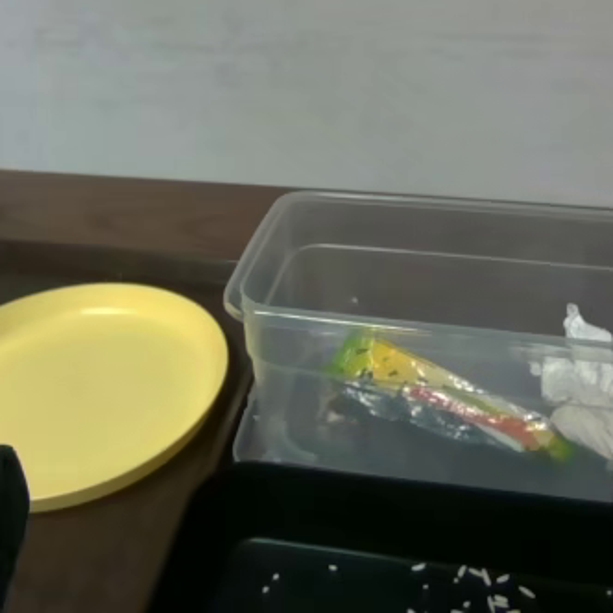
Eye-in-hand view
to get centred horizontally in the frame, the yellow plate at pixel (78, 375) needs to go right.
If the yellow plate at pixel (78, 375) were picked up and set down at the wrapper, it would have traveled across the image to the right.
